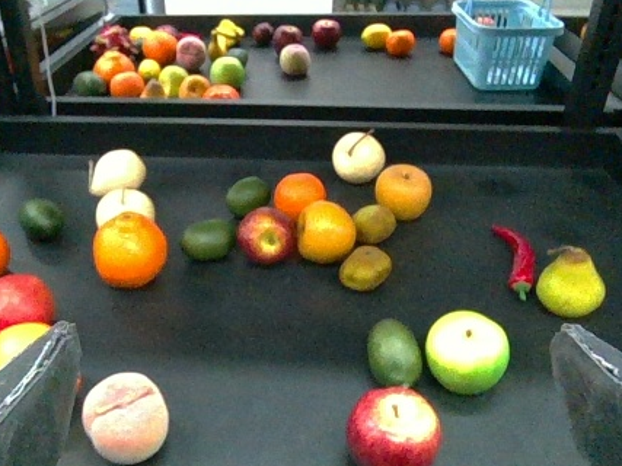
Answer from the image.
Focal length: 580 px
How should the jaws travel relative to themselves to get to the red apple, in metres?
The fingertips will meet the red apple after a gripper-frame move of 0.101 m right, 0.336 m down and 0.255 m forward.

